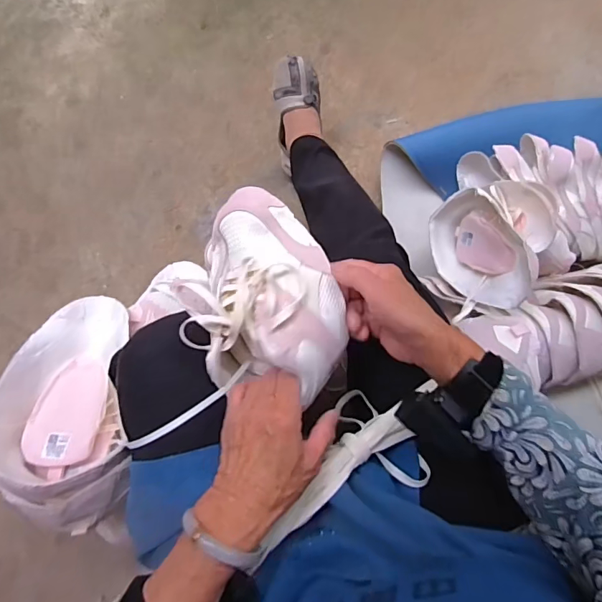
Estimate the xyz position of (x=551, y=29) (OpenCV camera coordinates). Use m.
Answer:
(0.581, -0.631, 0.889)

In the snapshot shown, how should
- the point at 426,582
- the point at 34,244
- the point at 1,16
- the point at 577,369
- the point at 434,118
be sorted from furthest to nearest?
the point at 1,16, the point at 34,244, the point at 434,118, the point at 577,369, the point at 426,582

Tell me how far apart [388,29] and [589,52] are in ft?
1.517

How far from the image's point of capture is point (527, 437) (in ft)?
1.123

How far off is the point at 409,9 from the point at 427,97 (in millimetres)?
222

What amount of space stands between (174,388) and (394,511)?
0.736 feet

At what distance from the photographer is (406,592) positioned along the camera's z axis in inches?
13.07

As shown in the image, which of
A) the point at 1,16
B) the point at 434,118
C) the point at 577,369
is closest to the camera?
the point at 577,369

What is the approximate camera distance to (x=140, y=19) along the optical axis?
97.0cm

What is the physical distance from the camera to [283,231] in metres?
0.432

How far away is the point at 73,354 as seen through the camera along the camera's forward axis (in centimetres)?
59.0

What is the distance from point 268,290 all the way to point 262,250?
1.85 inches

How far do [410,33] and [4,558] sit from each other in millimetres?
1253

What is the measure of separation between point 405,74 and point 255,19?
0.369 metres

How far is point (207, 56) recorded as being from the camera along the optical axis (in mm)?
938

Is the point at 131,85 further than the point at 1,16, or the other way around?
the point at 1,16

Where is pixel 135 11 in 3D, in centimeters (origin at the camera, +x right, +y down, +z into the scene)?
(-38.0, -67.4, 97.4)

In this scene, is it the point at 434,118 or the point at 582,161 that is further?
the point at 434,118

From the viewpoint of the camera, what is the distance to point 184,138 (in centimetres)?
91.9

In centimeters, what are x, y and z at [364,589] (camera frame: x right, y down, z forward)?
(5.0, 20.5, 35.9)

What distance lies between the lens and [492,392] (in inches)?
13.95

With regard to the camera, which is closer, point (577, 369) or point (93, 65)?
point (577, 369)

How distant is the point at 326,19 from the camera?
92.2 cm
